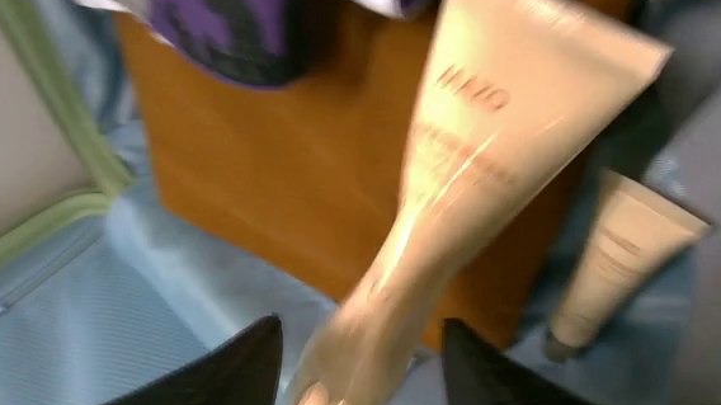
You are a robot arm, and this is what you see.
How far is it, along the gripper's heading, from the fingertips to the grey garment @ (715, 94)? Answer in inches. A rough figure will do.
Estimated 1 inch.
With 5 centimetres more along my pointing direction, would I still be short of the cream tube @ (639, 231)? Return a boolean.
False
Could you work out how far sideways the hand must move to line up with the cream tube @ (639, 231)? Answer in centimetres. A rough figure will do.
8 centimetres right or so.
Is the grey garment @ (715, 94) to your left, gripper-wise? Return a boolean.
False
